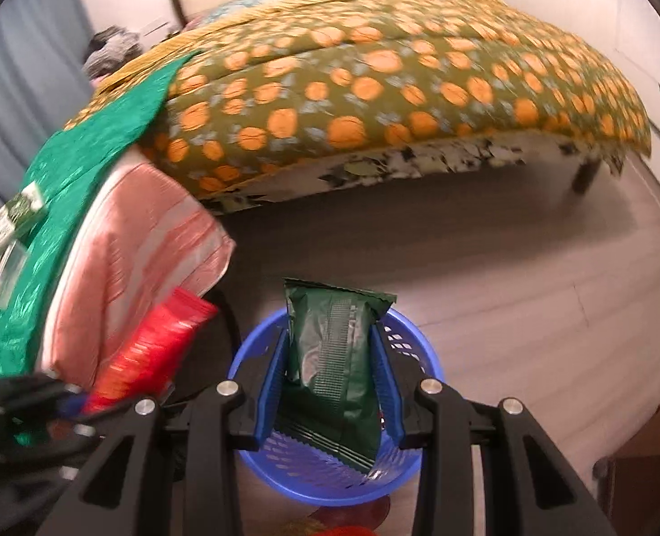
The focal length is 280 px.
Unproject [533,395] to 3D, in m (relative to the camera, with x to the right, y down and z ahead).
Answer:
(0.425, 0.265, 0.418)

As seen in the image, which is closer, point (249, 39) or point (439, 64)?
point (439, 64)

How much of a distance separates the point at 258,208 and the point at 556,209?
89.6 cm

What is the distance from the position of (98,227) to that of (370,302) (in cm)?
24.2

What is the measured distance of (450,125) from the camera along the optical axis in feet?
1.071

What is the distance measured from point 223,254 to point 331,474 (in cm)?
39.1

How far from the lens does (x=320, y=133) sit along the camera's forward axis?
0.340 meters

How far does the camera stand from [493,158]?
486mm

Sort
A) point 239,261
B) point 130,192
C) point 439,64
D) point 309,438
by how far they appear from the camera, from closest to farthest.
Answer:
point 309,438 → point 130,192 → point 439,64 → point 239,261

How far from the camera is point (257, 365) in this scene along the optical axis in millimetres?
90

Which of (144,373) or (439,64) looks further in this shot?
(439,64)

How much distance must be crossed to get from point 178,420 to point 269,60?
17.72 inches

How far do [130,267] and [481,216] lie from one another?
0.733 meters

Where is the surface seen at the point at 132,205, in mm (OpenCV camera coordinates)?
(-218, -69, 244)

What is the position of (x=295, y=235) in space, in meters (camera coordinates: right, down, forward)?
(-0.088, -0.082, 0.701)

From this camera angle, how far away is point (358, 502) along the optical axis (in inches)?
8.37

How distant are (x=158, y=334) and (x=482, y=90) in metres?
0.464

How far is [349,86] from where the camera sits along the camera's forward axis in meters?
0.320

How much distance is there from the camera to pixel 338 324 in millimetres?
110

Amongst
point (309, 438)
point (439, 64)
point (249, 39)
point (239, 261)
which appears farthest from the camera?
point (239, 261)

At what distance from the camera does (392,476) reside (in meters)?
0.234

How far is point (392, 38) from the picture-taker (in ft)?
1.016
